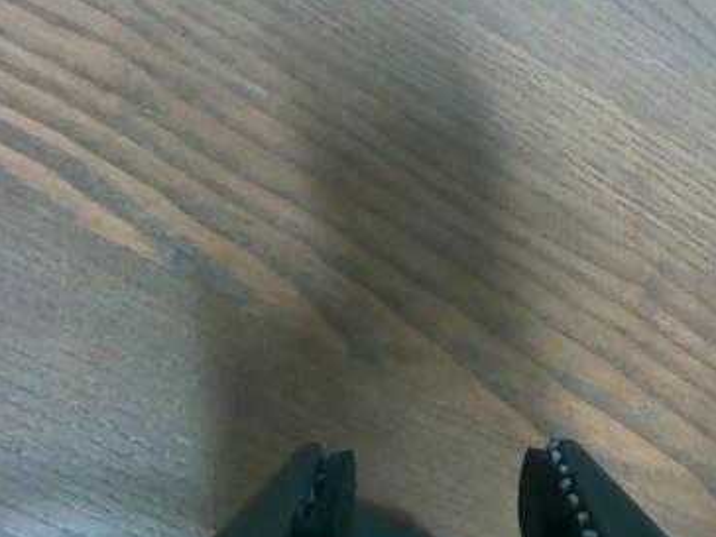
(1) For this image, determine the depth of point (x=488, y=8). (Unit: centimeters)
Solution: About 25.4 cm from the camera.
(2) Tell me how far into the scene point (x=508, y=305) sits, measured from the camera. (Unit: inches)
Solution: I'd say 8.6 in.
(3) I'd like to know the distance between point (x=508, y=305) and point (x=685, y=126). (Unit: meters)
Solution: About 0.123 m.
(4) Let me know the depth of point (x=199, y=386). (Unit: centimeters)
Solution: Roughly 19.1 cm.
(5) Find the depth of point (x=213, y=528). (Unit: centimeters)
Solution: Point (x=213, y=528) sits about 18.1 cm away.
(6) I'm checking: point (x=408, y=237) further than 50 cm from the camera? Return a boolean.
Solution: false
